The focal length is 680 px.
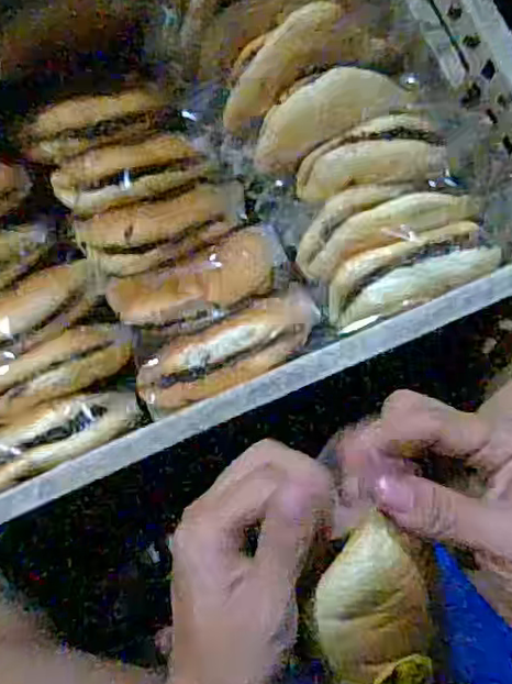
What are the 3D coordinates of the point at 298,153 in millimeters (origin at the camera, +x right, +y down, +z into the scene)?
(33, -156, 557)

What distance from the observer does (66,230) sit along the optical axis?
57.6cm

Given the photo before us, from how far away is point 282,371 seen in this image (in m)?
0.449

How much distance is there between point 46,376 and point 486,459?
351 mm

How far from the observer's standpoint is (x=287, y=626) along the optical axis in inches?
10.21

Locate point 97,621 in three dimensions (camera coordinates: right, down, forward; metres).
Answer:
(-0.096, 0.166, 0.411)

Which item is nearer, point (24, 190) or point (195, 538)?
point (195, 538)

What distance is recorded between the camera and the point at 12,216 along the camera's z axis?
552 mm

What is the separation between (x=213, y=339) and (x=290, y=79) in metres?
0.227

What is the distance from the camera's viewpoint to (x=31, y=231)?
0.560m

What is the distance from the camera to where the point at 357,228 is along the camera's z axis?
53.9 centimetres

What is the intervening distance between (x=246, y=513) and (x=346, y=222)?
32.7 cm

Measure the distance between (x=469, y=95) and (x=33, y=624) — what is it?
1.555 feet

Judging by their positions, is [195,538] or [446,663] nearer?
[195,538]

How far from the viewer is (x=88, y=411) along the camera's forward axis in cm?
51.0

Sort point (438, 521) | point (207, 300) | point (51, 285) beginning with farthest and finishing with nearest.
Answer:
point (51, 285)
point (207, 300)
point (438, 521)

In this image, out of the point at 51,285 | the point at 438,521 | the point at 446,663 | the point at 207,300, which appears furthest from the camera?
the point at 51,285

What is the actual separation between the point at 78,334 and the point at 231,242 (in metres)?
0.141

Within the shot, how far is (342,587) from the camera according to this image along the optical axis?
0.874 feet

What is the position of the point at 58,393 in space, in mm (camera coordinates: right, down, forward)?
(-151, 38, 511)

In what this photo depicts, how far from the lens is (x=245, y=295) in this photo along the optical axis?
524mm

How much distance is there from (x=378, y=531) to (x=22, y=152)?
44.6 cm
